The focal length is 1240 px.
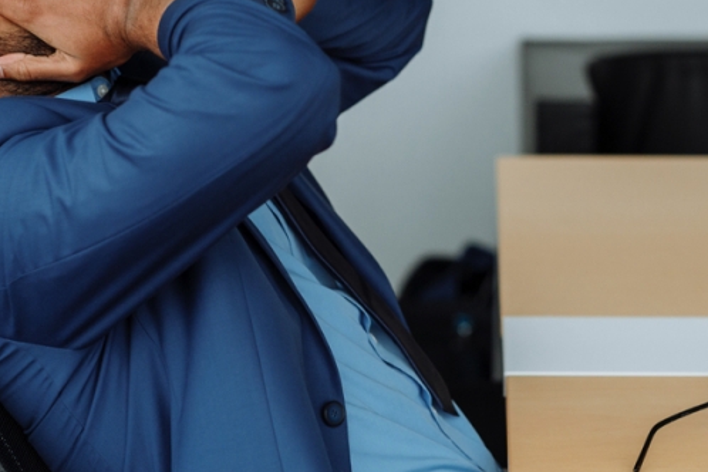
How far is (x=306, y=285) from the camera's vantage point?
130 cm

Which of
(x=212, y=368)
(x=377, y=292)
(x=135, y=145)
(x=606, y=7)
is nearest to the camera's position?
(x=135, y=145)

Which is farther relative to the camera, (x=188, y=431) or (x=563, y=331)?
(x=563, y=331)

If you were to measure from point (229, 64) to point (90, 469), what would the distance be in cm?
40

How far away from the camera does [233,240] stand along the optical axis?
1.14m

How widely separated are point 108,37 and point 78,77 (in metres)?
0.05

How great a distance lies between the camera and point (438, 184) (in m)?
3.36

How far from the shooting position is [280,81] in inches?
36.7

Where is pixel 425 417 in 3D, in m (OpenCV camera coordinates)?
(0.07, 0.19, 1.28)

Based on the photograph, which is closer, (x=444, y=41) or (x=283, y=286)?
(x=283, y=286)

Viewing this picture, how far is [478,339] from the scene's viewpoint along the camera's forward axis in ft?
8.58

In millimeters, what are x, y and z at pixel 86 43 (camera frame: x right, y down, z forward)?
(-238, -172, 1116)

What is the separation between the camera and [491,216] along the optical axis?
11.0ft

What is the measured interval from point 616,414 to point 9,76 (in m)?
0.66

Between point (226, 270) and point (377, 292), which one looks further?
point (377, 292)

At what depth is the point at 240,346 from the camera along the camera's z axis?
3.58 feet

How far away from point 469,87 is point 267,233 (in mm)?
2042

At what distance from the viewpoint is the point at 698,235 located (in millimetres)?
1771

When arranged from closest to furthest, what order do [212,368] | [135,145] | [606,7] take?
[135,145], [212,368], [606,7]

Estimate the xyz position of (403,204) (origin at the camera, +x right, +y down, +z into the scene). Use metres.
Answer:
(0.13, -0.09, 3.38)

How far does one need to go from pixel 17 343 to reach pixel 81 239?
0.19 m

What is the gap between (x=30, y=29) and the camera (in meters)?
1.12

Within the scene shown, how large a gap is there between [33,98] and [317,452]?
1.28ft
